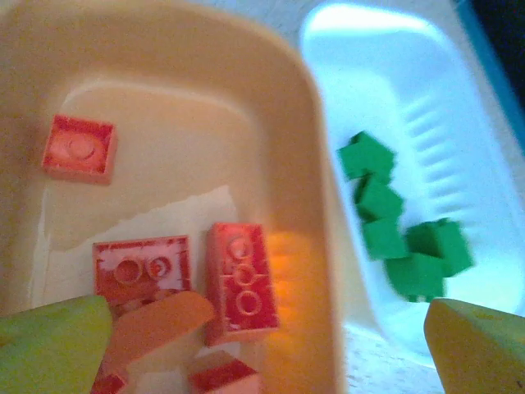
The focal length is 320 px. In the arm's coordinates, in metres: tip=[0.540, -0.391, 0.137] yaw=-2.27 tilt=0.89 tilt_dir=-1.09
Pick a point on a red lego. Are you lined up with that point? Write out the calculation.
Red lego: pixel (239, 286)
Spot straight below the gripper: (203, 309)
Error right in the picture ≈ 0.022 m
Error up in the picture ≈ 0.012 m
Picture right, in the arm's axes = (cos(yaw), sin(yaw)) = (cos(-2.27), sin(-2.27)) = (-0.644, -0.765)
Picture up, in the arm's axes = (-sin(yaw), cos(yaw)) = (0.765, -0.644)
Move = error right × picture right + error up × picture up = 0.022 × (-0.644, -0.765) + 0.012 × (0.765, -0.644) = (-0.005, -0.025) m
Goal = tip + move = (0.540, -0.391) + (-0.005, -0.025) = (0.535, -0.416) m
Distance to move = √((-0.005)² + (-0.025)²) = 0.025 m
Lined up (within 0.02 m)? 0.025 ≥ 0.02, so no
